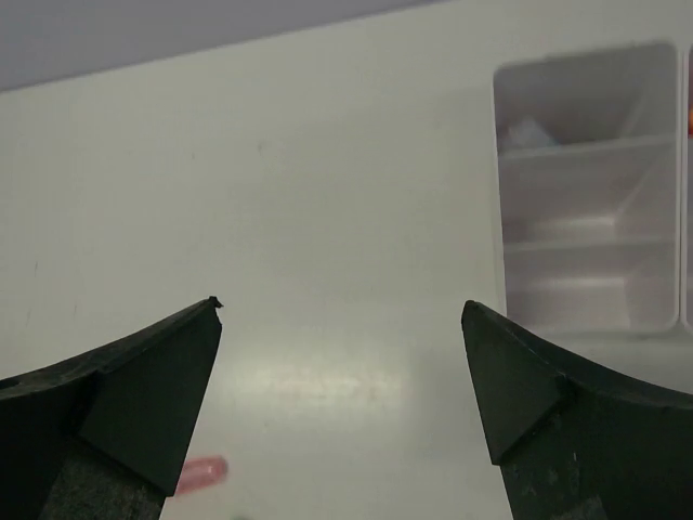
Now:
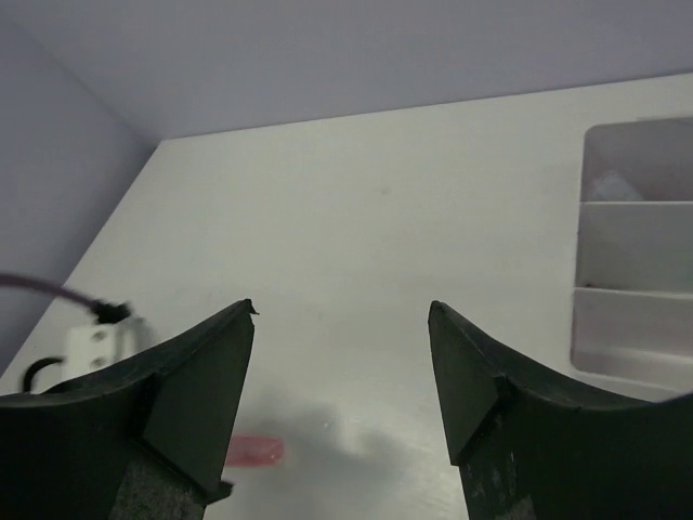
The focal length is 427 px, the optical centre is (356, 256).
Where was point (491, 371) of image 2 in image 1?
on the gripper
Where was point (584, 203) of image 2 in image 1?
[502, 155]
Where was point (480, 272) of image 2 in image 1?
[389, 226]
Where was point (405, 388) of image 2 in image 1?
[340, 366]
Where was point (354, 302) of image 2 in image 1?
[260, 283]
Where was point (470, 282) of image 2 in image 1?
[381, 238]
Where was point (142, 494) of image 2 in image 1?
on the gripper
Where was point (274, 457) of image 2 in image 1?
[214, 476]
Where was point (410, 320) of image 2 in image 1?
[328, 291]
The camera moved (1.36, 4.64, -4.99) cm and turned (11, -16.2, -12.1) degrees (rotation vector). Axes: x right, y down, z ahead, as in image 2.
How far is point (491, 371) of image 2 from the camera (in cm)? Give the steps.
Same point in image 1: it moves with the camera, so can't triangulate
Depth by eye ≈ 8.5 cm
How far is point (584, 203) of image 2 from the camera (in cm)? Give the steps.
Same point in image 1: (502, 155)
Lens distortion: small
With the camera's turn undone = (502, 155) rotated by (-11, 16.2, 12.1) degrees = (663, 280)
Parallax in x = 663 - 584 = 79 px
Pixels from centre = 663 - 356 = 307 px
Depth = (focal length * move right - pixels from centre * move ahead) / parallax = (427 * 1.36 - 307 * (-4.99)) / 79 = (580.72 - (-1531.93)) / 79 = 2112.65 / 79 = 26.7 cm
